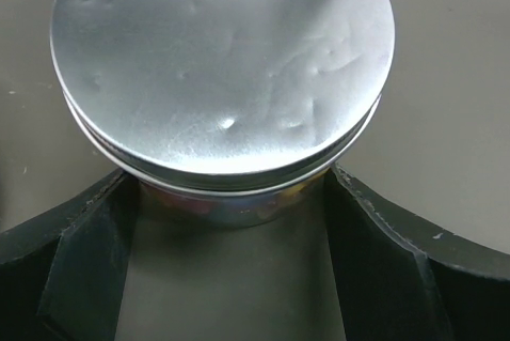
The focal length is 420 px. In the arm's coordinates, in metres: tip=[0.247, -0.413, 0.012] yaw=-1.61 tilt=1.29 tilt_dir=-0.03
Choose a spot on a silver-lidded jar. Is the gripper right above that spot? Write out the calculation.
Silver-lidded jar: at (222, 49)
Spot straight below the gripper: (229, 176)
Gap right in the picture ~ 0.001 m
Gap up in the picture ~ 0.010 m
Picture right, in the arm's axes = (cos(yaw), sin(yaw)) = (cos(-1.61), sin(-1.61)) = (-0.039, -0.999)
Picture up, in the arm's axes = (-sin(yaw), cos(yaw)) = (0.999, -0.039)
Move = gap right * picture right + gap up * picture up = 0.001 * (-0.039, -0.999) + 0.010 * (0.999, -0.039) = (0.010, -0.001) m
New position = tip + move = (0.247, -0.413) + (0.010, -0.001) = (0.257, -0.414) m
Distance to move = sqrt(0.010**2 + (-0.001)**2) = 0.010 m
Lined up (within 0.02 m)? 0.010 < 0.02, so yes
